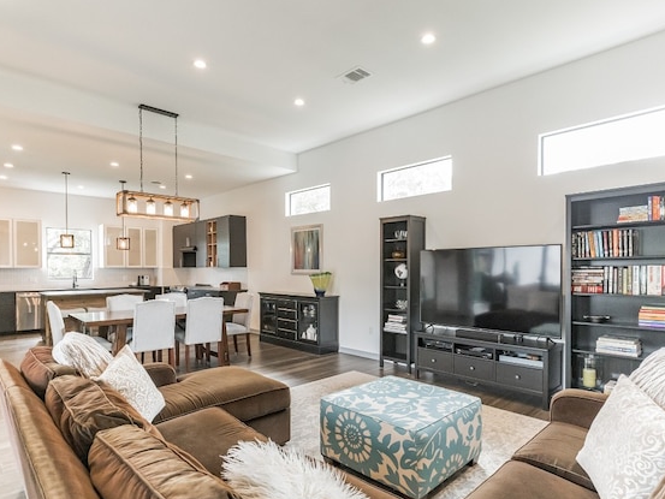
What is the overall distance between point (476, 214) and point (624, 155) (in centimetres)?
151

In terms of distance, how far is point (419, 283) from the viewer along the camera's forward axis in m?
5.03

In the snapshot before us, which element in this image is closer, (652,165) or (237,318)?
(652,165)

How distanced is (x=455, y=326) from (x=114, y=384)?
11.3 ft

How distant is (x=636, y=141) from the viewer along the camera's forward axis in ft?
11.7

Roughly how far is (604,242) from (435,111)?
2.55 m

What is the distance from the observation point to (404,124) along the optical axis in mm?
5407

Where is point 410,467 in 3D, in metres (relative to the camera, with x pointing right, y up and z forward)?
(0.43, -1.19, 2.18)

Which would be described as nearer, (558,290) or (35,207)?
(558,290)

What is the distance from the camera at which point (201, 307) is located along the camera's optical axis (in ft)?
16.4

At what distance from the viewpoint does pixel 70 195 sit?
30.9 feet

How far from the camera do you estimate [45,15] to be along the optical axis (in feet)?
10.6

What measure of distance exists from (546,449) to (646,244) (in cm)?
257

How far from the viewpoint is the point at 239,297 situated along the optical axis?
6237 mm

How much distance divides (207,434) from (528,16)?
375cm

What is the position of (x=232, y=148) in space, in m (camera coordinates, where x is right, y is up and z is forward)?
(-1.50, 1.52, 6.12)

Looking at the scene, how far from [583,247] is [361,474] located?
9.20 ft

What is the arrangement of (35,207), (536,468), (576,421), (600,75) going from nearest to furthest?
(536,468) → (576,421) → (600,75) → (35,207)

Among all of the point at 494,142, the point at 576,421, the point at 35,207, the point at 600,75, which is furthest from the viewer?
the point at 35,207

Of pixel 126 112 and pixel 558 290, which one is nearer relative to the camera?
pixel 558 290

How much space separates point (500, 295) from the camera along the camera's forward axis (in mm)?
4117

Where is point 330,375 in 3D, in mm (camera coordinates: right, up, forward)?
(-24, -1533, 4881)

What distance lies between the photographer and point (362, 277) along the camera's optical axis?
596cm
